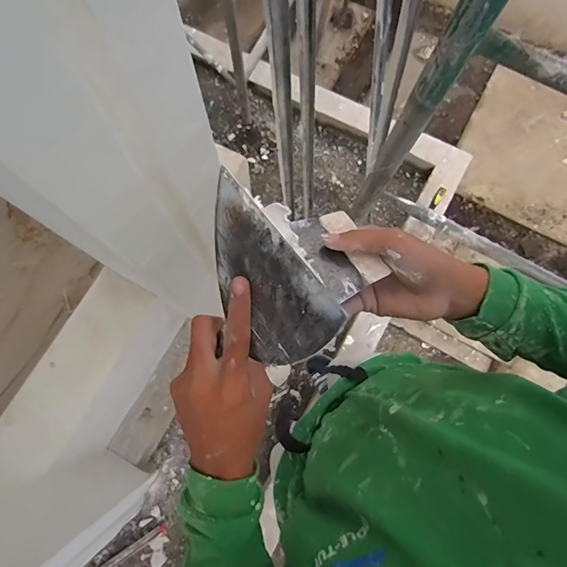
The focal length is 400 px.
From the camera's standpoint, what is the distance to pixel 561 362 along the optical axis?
0.396m

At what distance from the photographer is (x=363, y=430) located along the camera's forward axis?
0.415 metres

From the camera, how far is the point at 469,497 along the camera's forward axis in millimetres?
261

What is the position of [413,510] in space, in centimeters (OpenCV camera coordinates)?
(9.0, 15.8, 28.5)

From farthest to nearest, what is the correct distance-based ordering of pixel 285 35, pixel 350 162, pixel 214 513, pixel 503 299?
pixel 350 162, pixel 285 35, pixel 503 299, pixel 214 513

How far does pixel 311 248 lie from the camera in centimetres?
35.9

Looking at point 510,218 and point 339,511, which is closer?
point 339,511

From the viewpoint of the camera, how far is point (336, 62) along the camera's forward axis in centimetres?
243.3

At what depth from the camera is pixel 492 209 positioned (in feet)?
7.368

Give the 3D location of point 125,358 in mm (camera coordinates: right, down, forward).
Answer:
(-552, 260, 1356)

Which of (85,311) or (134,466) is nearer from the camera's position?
(85,311)

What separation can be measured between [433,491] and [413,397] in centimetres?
13.3

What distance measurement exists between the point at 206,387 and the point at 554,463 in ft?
0.721

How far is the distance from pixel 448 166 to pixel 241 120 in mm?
898

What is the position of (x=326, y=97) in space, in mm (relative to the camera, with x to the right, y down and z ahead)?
(184, -800, 1708)

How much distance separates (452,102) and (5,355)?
261.9 centimetres

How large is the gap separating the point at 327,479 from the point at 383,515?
0.352 ft

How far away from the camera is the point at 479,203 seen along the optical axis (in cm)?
223.5

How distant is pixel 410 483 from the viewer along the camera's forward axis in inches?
12.21

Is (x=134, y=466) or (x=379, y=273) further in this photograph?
(x=134, y=466)

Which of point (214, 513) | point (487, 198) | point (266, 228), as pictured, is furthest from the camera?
point (487, 198)

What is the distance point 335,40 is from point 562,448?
2.724m

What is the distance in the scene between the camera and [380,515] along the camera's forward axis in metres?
0.304
